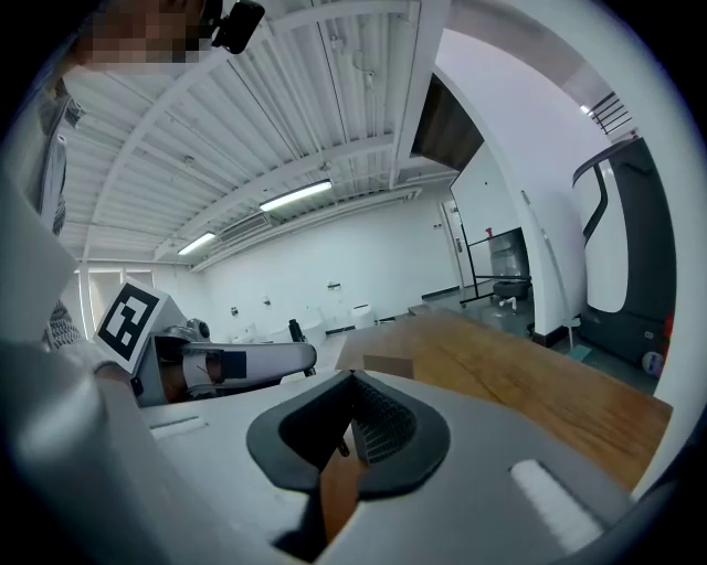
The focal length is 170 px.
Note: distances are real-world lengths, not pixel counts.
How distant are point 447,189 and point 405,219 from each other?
1.206 m

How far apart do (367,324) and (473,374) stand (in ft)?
8.163

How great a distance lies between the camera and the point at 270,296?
3.458m

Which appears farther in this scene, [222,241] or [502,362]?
[222,241]

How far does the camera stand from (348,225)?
3.250m

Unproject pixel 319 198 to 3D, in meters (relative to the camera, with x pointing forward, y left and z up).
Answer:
(2.917, 0.651, 1.625)

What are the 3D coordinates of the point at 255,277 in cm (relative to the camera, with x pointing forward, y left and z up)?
(347.2, 223.6, 14.6)

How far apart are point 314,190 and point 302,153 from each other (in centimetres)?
51.2

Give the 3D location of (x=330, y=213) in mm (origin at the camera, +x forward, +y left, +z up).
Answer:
(2943, 434, 1308)

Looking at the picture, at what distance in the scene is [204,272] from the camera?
11.890 feet

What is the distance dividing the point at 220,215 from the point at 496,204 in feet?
12.782

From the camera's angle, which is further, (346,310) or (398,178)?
(346,310)

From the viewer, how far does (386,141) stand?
1.713 meters

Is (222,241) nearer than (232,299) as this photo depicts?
Yes

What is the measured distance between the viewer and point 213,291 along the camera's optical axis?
361.7 cm

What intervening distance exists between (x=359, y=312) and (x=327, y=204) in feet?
7.406

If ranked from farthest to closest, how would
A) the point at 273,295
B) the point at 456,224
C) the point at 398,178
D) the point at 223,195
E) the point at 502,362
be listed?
the point at 273,295
the point at 456,224
the point at 398,178
the point at 223,195
the point at 502,362

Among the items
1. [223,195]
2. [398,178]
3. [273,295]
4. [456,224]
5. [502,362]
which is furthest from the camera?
[273,295]

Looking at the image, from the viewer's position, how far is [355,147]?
69.06 inches

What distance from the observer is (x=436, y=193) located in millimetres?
3040

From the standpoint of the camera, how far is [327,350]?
2570 millimetres

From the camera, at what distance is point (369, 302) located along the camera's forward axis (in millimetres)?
3269

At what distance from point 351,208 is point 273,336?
2746mm
